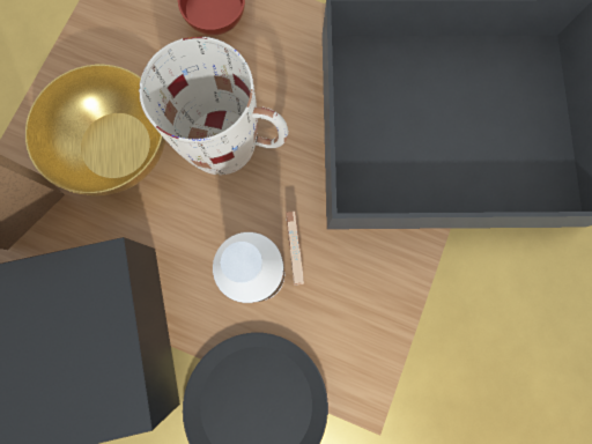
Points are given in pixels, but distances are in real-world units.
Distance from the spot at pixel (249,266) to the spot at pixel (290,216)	0.137 m
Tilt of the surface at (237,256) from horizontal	0°
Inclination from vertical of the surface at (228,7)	90°
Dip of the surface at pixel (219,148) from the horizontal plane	89°
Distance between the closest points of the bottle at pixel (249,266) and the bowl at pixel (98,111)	0.121 m
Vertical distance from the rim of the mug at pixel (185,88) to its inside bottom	0.123 m
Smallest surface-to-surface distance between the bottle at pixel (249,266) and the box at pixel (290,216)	0.008 m
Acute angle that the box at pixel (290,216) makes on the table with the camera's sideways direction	83°
